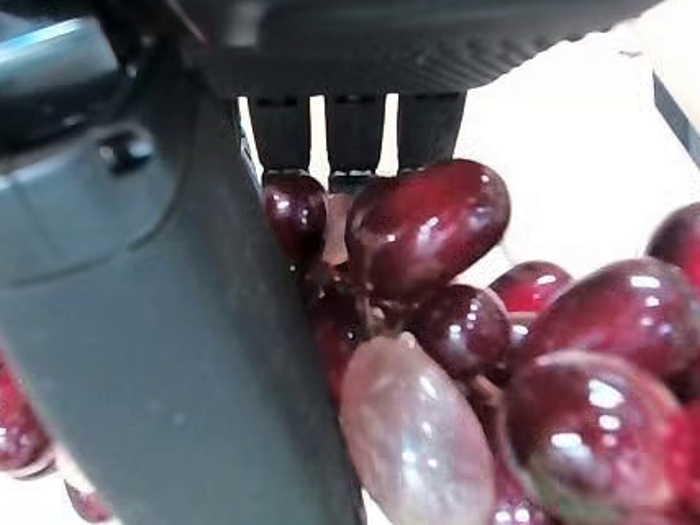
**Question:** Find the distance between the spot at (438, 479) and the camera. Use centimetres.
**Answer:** Around 7.2 cm

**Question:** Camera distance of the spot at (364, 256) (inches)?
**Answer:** Around 3.5 in

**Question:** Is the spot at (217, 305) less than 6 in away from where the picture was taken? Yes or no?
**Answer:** Yes

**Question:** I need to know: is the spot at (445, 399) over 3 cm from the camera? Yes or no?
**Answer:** Yes

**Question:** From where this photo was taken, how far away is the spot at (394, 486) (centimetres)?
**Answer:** Around 7.4 cm

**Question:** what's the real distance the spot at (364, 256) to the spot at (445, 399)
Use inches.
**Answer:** Around 1.1 in

